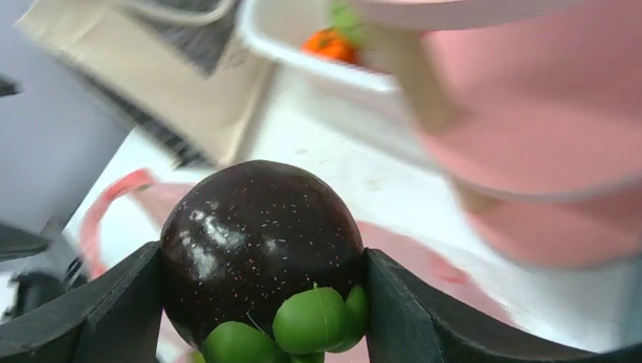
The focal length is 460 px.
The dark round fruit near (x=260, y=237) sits 4.6 inches from the camera.
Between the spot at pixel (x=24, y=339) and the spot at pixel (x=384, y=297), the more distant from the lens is the spot at pixel (x=384, y=297).
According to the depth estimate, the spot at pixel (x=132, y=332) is 4.0 inches from the camera.
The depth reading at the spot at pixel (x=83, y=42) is 20.9 inches.
